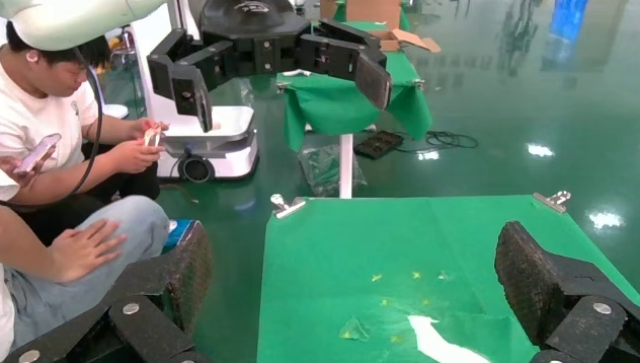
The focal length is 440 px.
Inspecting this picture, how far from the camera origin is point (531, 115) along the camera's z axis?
281.7 centimetres

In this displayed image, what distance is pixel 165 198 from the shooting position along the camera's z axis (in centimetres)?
230.4

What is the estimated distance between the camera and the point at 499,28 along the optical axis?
4198 millimetres

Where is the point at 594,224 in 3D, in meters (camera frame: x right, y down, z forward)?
(1.180, 0.186, 1.869)

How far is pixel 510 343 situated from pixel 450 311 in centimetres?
9.3

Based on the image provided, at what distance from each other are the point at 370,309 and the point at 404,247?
162 mm

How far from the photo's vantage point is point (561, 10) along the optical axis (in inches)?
186.19

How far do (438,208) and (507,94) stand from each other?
2.544 meters

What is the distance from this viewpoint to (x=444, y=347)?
23.51 inches

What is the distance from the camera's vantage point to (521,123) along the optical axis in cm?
273.2

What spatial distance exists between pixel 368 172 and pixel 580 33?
10.099ft

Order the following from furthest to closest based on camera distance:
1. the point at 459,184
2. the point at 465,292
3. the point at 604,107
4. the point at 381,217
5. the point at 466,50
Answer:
the point at 466,50
the point at 604,107
the point at 459,184
the point at 381,217
the point at 465,292

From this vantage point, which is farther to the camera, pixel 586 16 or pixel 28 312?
pixel 586 16

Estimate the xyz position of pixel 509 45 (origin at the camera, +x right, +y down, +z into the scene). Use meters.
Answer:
(1.646, -1.178, 3.872)

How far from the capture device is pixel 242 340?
152.6cm

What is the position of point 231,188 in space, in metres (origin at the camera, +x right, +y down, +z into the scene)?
(-0.481, 0.038, 2.403)

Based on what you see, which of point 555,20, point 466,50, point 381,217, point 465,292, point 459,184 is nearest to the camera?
point 465,292

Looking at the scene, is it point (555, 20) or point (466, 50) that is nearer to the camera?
point (466, 50)

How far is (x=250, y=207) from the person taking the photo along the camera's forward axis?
225.1cm

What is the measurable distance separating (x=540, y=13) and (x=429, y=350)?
4.932 meters

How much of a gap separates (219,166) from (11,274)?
1.500 metres

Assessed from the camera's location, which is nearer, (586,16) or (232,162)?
(232,162)

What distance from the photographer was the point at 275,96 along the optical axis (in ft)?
11.241
